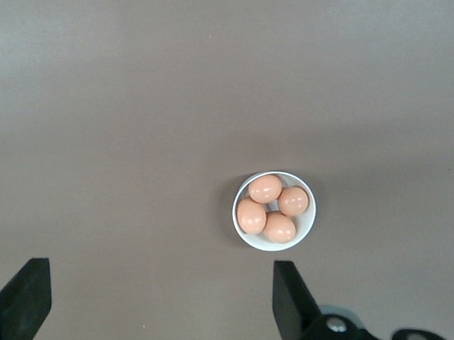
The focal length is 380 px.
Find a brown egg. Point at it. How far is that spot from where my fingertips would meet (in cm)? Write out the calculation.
Where the fingertips would meet: pixel (165, 268), depth: about 16.4 cm
Brown egg: pixel (250, 212), depth: about 53.3 cm
Ahead = object depth - fingertip depth = 53.3 - 16.4 = 36.9 cm
Right of the fingertips: about 9.5 cm
Down from the fingertips: about 5.6 cm
Total distance = sqrt(ahead^2 + right^2 + down^2) = sqrt(36.9^2 + 9.5^2 + 5.6^2) = 38.5 cm
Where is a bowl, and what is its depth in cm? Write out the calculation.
Location: (304, 221)
Opposite edges: (232, 211), (315, 211)
Size in the image = 315 - 232 = 83 px
Real size: about 11.8 cm
Distance from the camera = focal length * real size / size in the image = 380 * 11.8 / 83 = 54.0 cm
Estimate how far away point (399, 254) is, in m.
0.60
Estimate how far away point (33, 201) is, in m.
0.58
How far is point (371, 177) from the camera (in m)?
0.58
